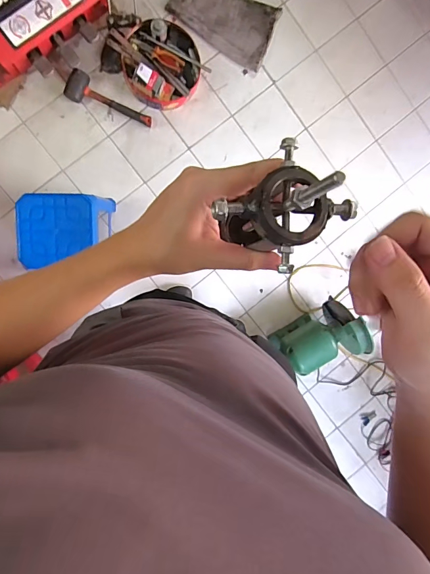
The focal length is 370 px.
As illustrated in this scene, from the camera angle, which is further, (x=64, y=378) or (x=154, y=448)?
(x=64, y=378)

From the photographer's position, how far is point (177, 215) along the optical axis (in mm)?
269

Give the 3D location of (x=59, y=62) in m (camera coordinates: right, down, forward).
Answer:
(-0.512, -0.739, 1.204)

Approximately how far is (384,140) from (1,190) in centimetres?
140.0

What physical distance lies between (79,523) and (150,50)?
4.675 ft

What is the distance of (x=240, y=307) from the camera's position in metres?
1.369

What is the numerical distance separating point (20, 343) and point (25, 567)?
0.214 meters

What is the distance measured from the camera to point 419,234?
0.657 ft

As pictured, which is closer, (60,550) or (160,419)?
(60,550)

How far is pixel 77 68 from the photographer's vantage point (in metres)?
1.230

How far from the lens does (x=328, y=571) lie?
0.491 feet

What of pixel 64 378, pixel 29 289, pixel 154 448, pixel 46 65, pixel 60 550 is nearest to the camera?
pixel 60 550

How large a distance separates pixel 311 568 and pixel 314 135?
1427 millimetres

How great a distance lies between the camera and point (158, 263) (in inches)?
11.11

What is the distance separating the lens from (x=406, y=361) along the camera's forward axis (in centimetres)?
20.6

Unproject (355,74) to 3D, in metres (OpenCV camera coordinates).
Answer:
(0.524, -0.795, 1.368)

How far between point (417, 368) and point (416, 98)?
1.567 m

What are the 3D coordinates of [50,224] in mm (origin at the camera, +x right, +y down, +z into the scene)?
(-470, -178, 1048)

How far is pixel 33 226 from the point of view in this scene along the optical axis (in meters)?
1.038

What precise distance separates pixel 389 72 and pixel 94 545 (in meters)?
1.704

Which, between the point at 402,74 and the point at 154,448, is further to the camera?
the point at 402,74

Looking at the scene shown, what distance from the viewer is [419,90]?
139.8 cm

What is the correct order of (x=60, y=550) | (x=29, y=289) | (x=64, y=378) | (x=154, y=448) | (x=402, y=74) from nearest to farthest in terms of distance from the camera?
(x=60, y=550)
(x=154, y=448)
(x=64, y=378)
(x=29, y=289)
(x=402, y=74)
